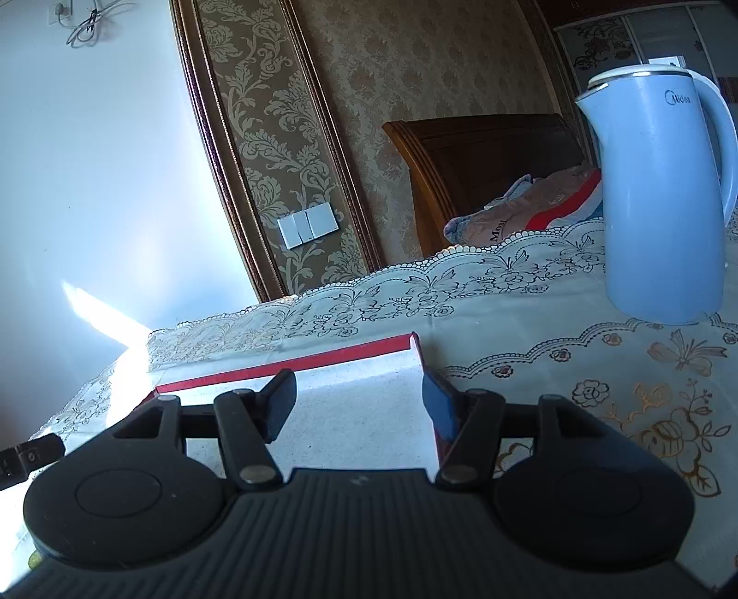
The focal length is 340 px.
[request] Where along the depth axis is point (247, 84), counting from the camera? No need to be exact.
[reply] The camera is 82 cm from point (247, 84).
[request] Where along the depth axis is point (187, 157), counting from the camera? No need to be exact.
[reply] The camera is 81 cm from point (187, 157).
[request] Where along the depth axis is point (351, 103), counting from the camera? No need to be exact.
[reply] The camera is 107 cm from point (351, 103).
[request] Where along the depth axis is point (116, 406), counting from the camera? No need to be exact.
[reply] The camera is 41 cm from point (116, 406).
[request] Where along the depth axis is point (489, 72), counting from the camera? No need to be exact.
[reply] The camera is 152 cm from point (489, 72).
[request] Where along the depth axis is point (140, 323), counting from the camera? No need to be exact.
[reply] The camera is 81 cm from point (140, 323).
